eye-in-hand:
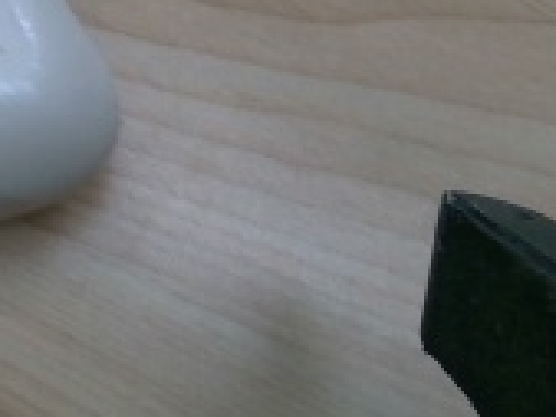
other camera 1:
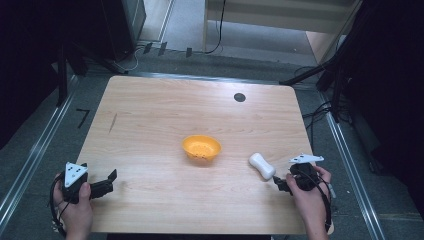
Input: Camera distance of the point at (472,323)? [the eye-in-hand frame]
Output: Around 3.7 in.
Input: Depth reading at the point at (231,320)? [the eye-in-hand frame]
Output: Around 5.2 in.
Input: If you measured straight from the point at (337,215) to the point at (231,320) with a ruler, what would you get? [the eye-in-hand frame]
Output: Around 1.1 in.
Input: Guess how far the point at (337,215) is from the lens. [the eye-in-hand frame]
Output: Around 5.6 in.
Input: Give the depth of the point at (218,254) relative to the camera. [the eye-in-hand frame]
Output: Around 5.3 in.
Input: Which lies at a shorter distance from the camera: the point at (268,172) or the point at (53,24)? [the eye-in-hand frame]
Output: The point at (53,24).
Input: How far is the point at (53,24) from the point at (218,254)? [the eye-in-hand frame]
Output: Around 2.0 in.
